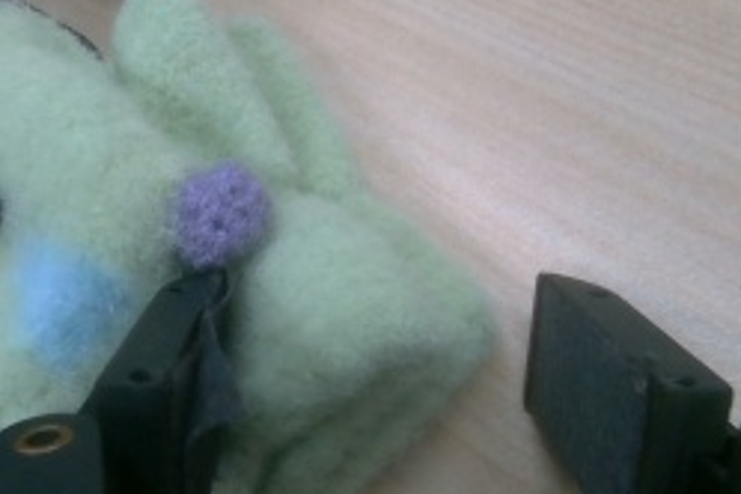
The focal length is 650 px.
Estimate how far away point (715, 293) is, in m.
0.10
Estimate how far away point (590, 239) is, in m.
0.11
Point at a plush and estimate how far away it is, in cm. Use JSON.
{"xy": [156, 153], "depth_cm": 9.5}
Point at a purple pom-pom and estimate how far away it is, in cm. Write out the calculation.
Position in the image: (221, 197)
Opposite edges: (178, 229), (268, 199)
Span in pixels = sqrt((268 - 178)^2 + (229 - 199)^2) = 95 px
Physical span: about 1.4 cm
Distance from the camera = focal length * physical span / span in pixels = 650 * 1.4 / 95 = 9.6 cm
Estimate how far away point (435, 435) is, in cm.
11.0
